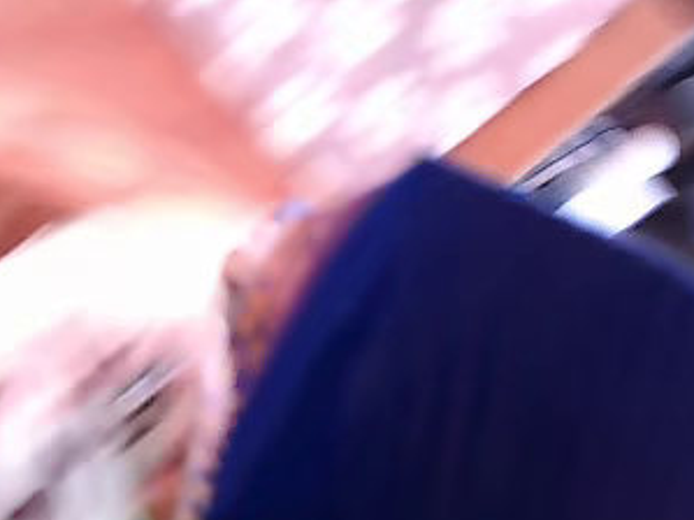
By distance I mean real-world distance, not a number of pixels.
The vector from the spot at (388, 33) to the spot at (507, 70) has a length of six centimetres.
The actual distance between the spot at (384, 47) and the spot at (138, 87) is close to eleven centimetres.
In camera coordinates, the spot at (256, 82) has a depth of fifty-one centimetres.
